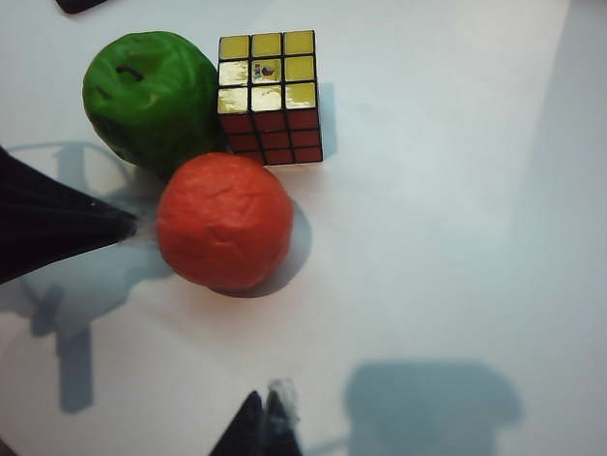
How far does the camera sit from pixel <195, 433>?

23.8cm

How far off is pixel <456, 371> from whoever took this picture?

23.8cm

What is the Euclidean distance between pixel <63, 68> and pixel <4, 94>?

4.8cm

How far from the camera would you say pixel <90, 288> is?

27.3cm

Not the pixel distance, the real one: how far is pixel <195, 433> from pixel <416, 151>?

21.5cm

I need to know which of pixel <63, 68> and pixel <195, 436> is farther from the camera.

Pixel <63, 68>

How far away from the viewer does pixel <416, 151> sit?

29.0cm

